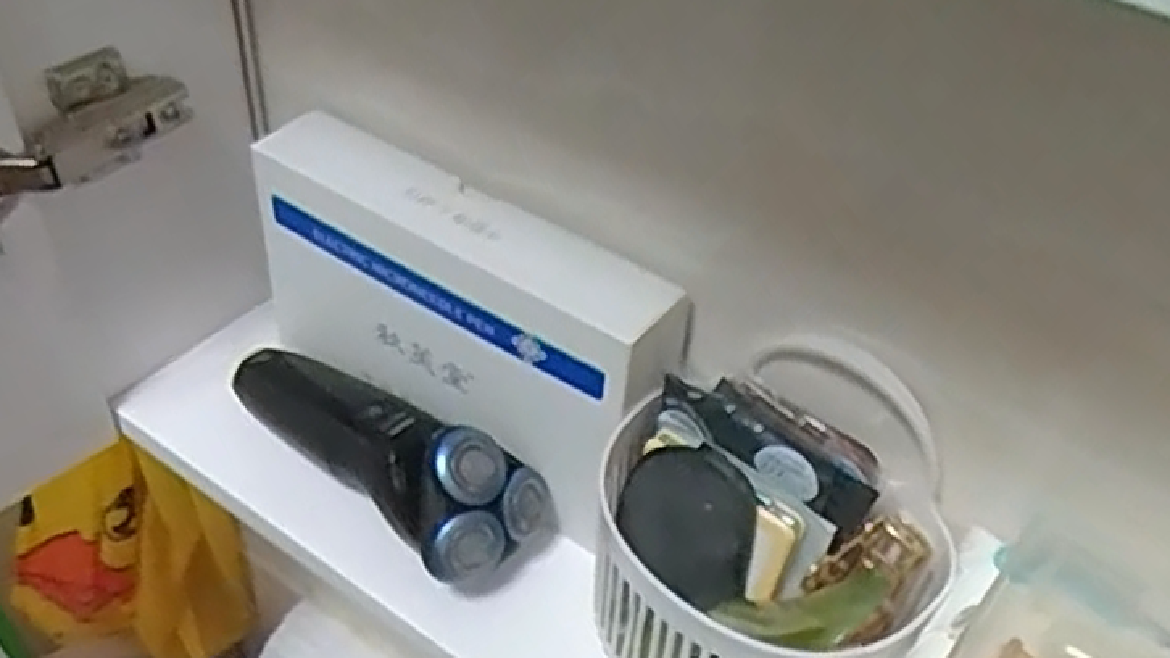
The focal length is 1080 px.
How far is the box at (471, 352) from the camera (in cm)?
45.0
